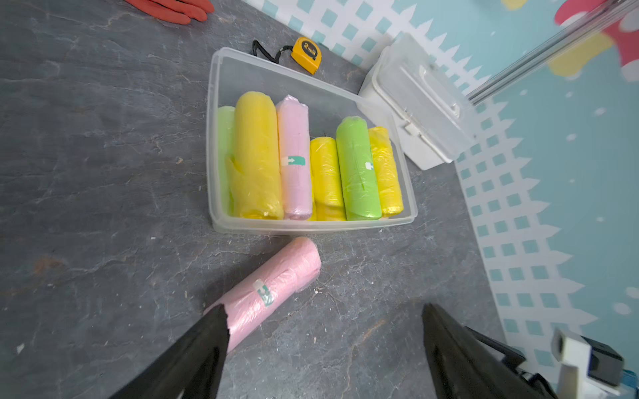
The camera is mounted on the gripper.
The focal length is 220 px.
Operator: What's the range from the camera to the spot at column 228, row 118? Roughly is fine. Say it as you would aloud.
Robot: Twenty-seven centimetres
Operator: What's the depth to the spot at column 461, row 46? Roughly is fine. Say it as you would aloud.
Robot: Fifty-nine centimetres
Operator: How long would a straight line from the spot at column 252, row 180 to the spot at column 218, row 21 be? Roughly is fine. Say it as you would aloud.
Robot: Thirty-two centimetres
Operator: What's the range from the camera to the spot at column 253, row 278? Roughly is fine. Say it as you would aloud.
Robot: Twenty-four centimetres
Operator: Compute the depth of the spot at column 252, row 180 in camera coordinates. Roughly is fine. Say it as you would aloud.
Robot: Twenty-two centimetres
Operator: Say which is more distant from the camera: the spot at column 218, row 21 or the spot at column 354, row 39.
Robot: The spot at column 354, row 39
